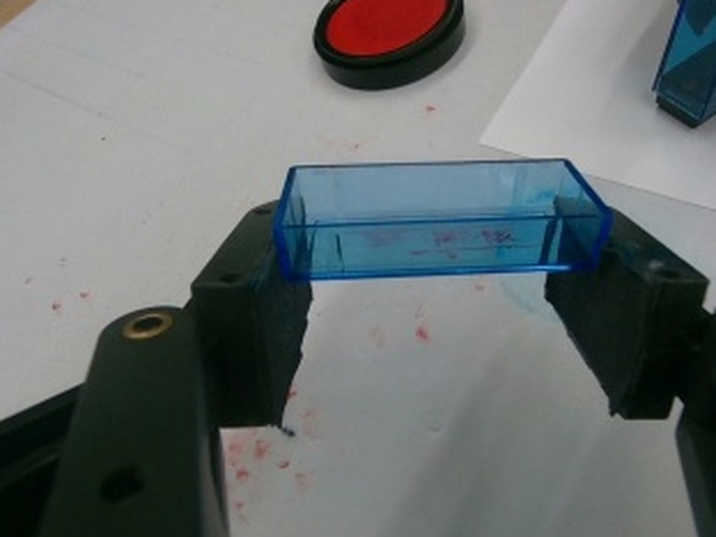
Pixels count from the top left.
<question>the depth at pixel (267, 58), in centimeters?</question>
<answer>Approximately 25.3 centimeters</answer>
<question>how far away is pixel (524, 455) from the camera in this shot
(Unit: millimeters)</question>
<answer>Approximately 129 millimeters</answer>
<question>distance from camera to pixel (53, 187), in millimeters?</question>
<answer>Approximately 247 millimeters</answer>
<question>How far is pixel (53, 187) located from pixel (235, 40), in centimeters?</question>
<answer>Approximately 11.5 centimeters</answer>
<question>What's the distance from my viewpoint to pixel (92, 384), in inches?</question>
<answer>Approximately 2.6 inches</answer>
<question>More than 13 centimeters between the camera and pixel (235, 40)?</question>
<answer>Yes</answer>
